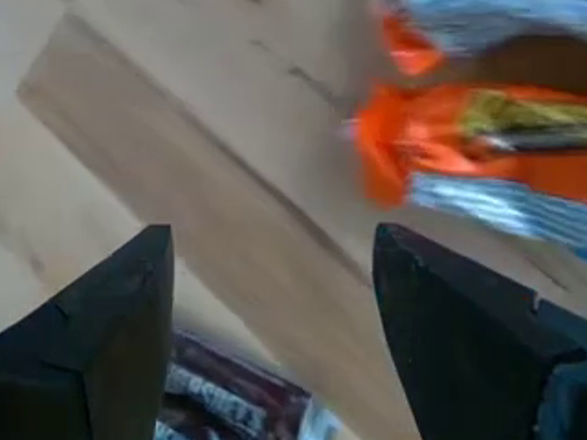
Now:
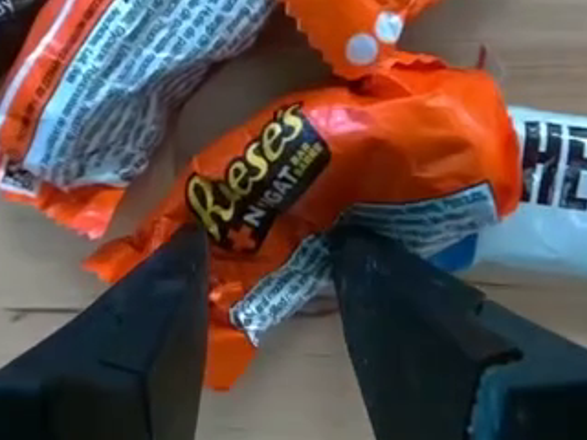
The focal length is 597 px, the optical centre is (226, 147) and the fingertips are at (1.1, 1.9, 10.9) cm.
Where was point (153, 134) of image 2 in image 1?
[494, 43]
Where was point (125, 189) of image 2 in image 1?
[442, 58]
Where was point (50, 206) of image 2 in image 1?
[386, 29]
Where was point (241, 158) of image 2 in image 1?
[544, 104]
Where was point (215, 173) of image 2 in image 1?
[520, 99]
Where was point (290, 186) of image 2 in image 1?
[556, 145]
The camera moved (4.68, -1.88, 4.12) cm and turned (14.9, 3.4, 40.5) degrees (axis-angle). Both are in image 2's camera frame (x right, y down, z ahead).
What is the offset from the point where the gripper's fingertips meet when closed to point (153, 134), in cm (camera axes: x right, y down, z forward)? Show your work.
Same point in image 1: (494, 43)
Lens distortion: small
Corrected for the turn = (494, 43) rotated by (-14.9, -3.4, -40.5) degrees = (373, 60)
Shift in x = 373 − 153 = 220 px
Pixels from centre = 373 − 226 = 147 px
Depth = (focal length × move right − pixels from centre × move ahead) / shift = (597 × 4.68 − 147 × 4.12) / 220 = (2793.96 − 605.64) / 220 = 2188.32 / 220 = 9.9 cm
Right of the camera = (x − centre x) × depth / focal length = (153 − 226) × 9.9 / 597 = -1.2 cm
Down from the camera = (y − centre y) × depth / focal length = (134 − 147) × 9.9 / 597 = -0.2 cm
Offset = (right, down, depth) − fingertips = (-1.2, -0.2, 9.9) − (1.1, 1.9, 10.9) = (-2.3, -2.1, -1.0) cm
If I closed now, would that point be between the fingertips? no
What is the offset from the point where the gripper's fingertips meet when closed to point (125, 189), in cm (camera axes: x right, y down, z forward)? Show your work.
Same point in image 1: (442, 58)
Lens distortion: small
Corrected for the turn = (442, 58) rotated by (-14.9, -3.4, -40.5) degrees = (347, 100)
Shift in x = 347 − 125 = 222 px
Pixels from centre = 347 − 226 = 121 px
Depth = (focal length × move right − pixels from centre × move ahead) / shift = (597 × 4.68 − 121 × 4.12) / 222 = (2793.96 − 498.52) / 222 = 2295.44 / 222 = 10.3 cm
Right of the camera = (x − centre x) × depth / focal length = (125 − 226) × 10.3 / 597 = -1.7 cm
Down from the camera = (y − centre y) × depth / focal length = (189 − 147) × 10.3 / 597 = 0.7 cm
Offset = (right, down, depth) − fingertips = (-1.7, 0.7, 10.3) − (1.1, 1.9, 10.9) = (-2.8, -1.2, -0.6) cm
If I closed now, would that point be between the fingertips? maybe
